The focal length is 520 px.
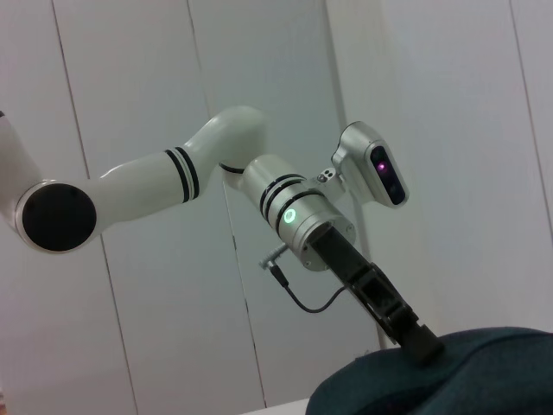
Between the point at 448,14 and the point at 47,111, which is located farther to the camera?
the point at 47,111

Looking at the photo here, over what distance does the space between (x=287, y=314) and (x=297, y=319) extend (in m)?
0.03

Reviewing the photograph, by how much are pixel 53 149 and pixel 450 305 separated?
3.527 ft

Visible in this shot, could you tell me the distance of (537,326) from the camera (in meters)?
0.76

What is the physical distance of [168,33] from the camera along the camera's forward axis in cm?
139.6

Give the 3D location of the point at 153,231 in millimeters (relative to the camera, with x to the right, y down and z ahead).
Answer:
(-355, 61, 1442)

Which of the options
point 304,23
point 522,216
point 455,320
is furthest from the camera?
point 304,23

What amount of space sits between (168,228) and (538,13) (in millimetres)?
1071

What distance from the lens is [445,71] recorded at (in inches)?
32.67

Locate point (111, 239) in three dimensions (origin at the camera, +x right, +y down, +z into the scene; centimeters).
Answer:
(-46.8, 8.2, 143.6)

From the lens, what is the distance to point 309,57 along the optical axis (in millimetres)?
1383

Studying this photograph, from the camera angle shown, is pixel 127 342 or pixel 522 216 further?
pixel 127 342

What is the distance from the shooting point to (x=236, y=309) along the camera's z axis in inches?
57.82

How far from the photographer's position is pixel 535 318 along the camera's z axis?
0.76 metres

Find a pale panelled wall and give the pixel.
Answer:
(130, 86)

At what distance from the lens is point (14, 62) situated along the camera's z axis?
1389 millimetres

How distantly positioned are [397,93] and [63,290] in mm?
1025

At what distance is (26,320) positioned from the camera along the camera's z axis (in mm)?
1441
